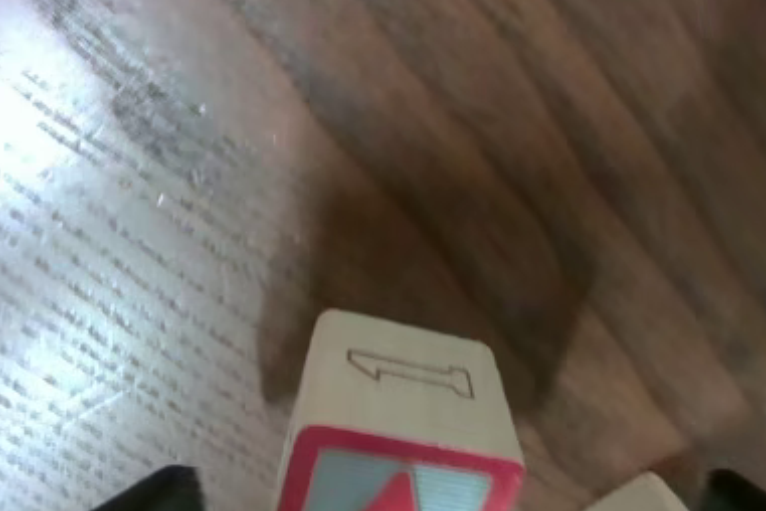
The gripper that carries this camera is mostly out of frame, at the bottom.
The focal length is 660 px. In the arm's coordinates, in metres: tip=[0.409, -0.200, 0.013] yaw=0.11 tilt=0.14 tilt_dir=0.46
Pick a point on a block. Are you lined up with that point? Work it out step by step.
Block: at (401, 479)
Spot straight below the gripper: (437, 503)
Offset right in the image ≈ -0.006 m
Offset up in the image ≈ 0.012 m
Image right, in the arm's axes = (cos(yaw), sin(yaw)) = (cos(0.11), sin(0.11)) = (0.994, 0.110)
Image up, in the arm's axes = (-sin(yaw), cos(yaw)) = (-0.110, 0.994)
Move = offset right · image right + offset up · image up = -0.006 · (0.994, 0.110) + 0.012 · (-0.110, 0.994) = (-0.007, 0.011) m
New position = tip + move = (0.409, -0.200) + (-0.007, 0.011) = (0.402, -0.189) m
Distance to move = √((-0.007)² + 0.011²) = 0.013 m
Lined up (within 0.02 m)? 0.013 < 0.02, so yes
